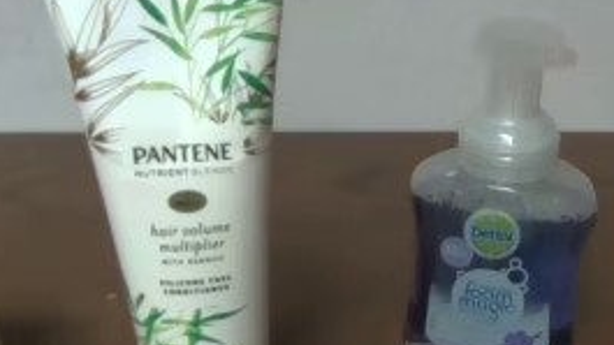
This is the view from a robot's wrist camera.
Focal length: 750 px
Q: distance between the surface at (541, 45) and the surface at (40, 21)?
[A] 0.182 m
[B] 0.381 m
Answer: [B] 0.381 m
Range to the surface at (72, 202)?
[A] 0.364 m
[B] 0.523 m
Answer: [B] 0.523 m
Tell me how far it is between the surface at (281, 151) and the surface at (225, 244).
[A] 0.186 m
[B] 1.004 m
[C] 0.326 m
[D] 0.572 m
Answer: [C] 0.326 m
Find out if the surface at (355, 341) is farther than 0.3 m from the camera
[A] No
[B] Yes
Answer: [B] Yes
From the camera, how far is the surface at (40, 21)?
[A] 0.306 m
[B] 0.595 m
[C] 2.246 m
[D] 1.156 m
Answer: [B] 0.595 m
How far does the camera sit from the surface at (541, 45)?
[A] 1.132 m
[B] 0.803 m
[C] 0.570 m
Answer: [C] 0.570 m
Of the surface at (225, 244) and the surface at (323, 10), which sits deeper in the scene?
[A] the surface at (323, 10)
[B] the surface at (225, 244)
Answer: [A] the surface at (323, 10)
Could you check if the surface at (281, 151) is closer to the camera than 0.3 m?
[A] No
[B] Yes
Answer: [A] No
